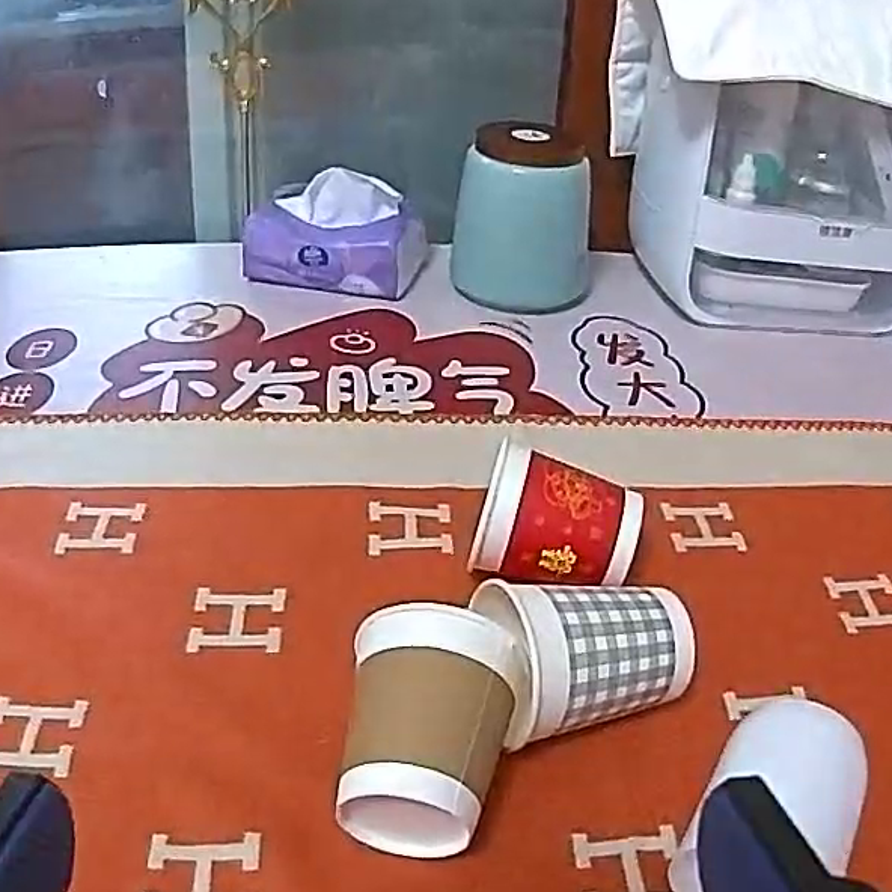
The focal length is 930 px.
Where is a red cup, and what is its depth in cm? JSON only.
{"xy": [550, 519], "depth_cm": 45.1}
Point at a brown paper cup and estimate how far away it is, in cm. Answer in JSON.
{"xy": [433, 668], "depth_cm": 36.1}
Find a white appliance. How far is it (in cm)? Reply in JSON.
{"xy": [793, 116], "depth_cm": 64.3}
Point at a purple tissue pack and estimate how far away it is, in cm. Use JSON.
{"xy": [366, 259], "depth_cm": 73.1}
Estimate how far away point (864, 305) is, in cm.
73.3
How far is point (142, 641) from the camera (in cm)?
44.7
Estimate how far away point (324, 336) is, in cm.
69.6
